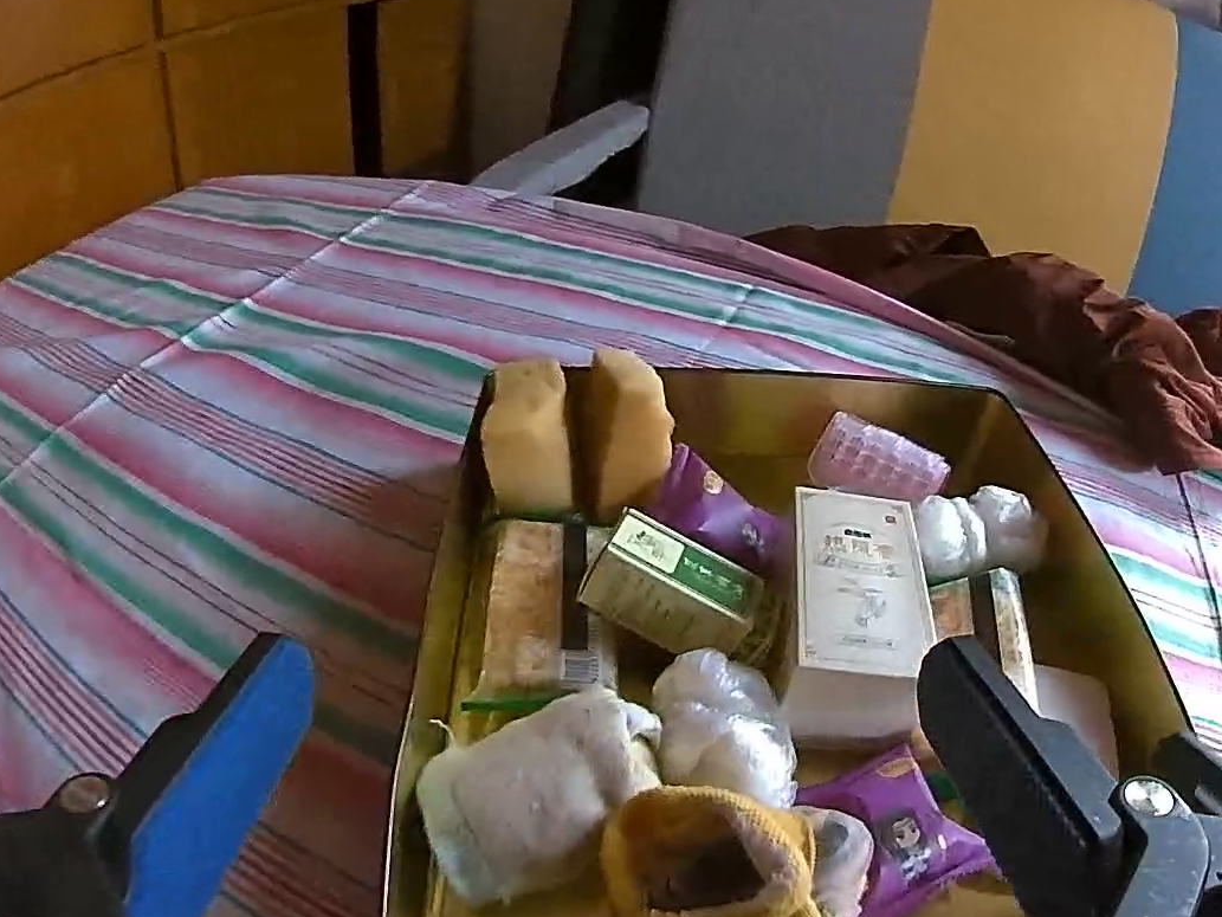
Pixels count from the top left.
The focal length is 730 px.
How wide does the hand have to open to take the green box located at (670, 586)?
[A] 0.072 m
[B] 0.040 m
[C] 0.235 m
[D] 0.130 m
[B] 0.040 m
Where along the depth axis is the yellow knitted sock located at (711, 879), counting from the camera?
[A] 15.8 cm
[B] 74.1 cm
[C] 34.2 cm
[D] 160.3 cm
[A] 15.8 cm
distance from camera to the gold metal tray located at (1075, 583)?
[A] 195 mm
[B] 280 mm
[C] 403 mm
[B] 280 mm
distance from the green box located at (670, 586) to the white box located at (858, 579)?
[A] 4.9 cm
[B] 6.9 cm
[B] 6.9 cm
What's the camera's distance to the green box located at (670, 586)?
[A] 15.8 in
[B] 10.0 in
[B] 10.0 in
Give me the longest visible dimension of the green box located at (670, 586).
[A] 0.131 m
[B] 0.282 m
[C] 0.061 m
[C] 0.061 m
